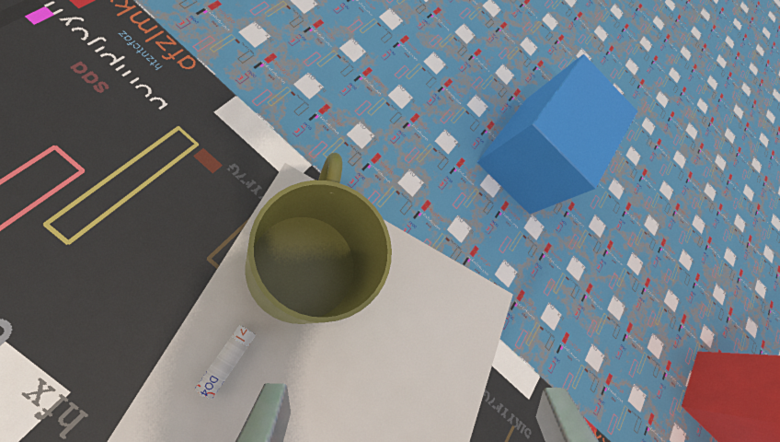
Does the end effector need a leftward or rightward shift to align with the mug located at (317,250)? -> Left.
Relative to my gripper, is the battery located at (224,362) on the left or the right? -> Left.
How far sideways must you move the gripper to be aligned with point (360,246)? Measure in cm. -> Left 3.3 centimeters.
sideways move needed to align with point (259,272)? Measure in cm. -> Left 11.1 centimeters.
